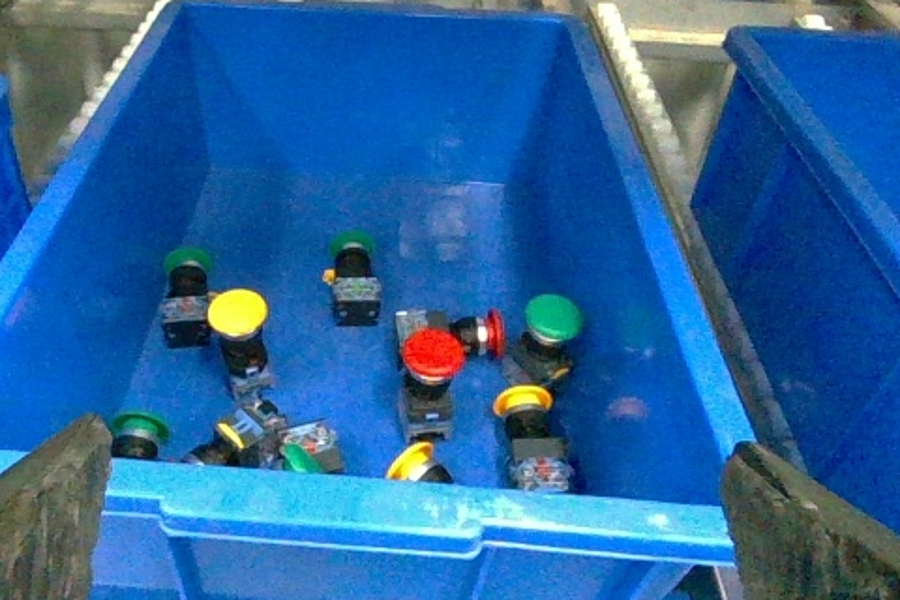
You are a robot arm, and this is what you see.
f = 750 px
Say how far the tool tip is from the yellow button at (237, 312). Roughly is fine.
roughly 0.42 m

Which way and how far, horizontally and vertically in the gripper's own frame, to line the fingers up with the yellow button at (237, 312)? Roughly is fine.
left by 0.08 m; down by 0.20 m

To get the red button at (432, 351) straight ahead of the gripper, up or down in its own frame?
down

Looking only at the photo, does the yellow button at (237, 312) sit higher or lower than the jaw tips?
higher

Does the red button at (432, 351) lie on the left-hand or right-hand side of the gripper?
right

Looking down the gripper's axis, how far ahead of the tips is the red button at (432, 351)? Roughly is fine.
roughly 0.32 m

